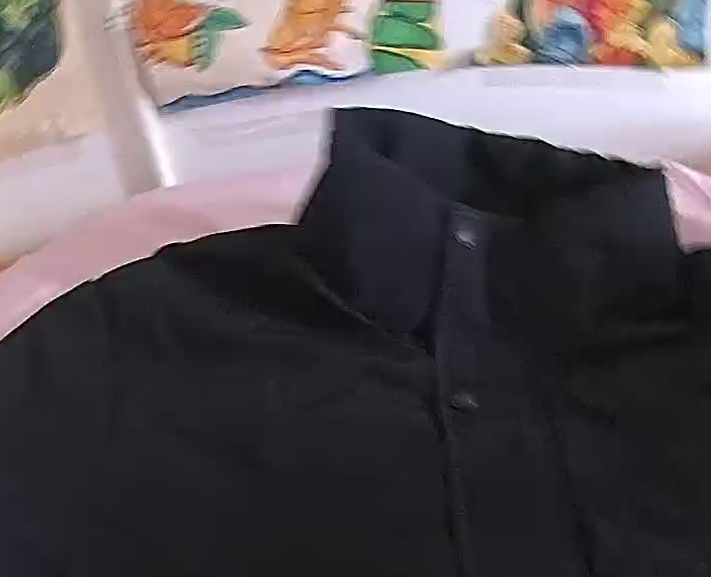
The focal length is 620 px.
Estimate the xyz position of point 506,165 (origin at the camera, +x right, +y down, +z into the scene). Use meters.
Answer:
(0.094, -0.082, 0.392)

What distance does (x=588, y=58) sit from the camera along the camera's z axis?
0.53 m

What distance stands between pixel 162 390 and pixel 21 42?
415 mm

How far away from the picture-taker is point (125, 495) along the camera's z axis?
0.934 feet

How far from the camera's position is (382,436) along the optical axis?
311 mm

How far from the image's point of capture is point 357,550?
0.26 meters

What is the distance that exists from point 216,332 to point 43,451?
0.390 ft

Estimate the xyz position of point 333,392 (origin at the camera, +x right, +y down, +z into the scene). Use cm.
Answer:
(-1.2, 5.5, 33.0)

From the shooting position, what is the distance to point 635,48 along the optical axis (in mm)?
515

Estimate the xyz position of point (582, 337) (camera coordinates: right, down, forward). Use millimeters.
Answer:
(133, 26, 350)

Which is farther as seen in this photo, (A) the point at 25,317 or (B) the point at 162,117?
(B) the point at 162,117

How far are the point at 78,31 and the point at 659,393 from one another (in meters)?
0.56

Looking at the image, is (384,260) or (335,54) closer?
(384,260)

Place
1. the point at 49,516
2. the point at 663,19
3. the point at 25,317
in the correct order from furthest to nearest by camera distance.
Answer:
the point at 663,19 > the point at 25,317 > the point at 49,516

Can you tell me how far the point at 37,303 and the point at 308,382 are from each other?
0.22 meters

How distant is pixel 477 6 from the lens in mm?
506

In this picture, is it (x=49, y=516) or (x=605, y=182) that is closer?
(x=49, y=516)

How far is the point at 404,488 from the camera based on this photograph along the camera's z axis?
28.8 cm

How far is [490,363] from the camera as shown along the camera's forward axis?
347 millimetres

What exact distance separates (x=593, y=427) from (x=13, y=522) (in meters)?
0.31

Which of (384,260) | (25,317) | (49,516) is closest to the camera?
(49,516)

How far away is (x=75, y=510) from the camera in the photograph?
276 mm

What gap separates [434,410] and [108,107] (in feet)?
1.44
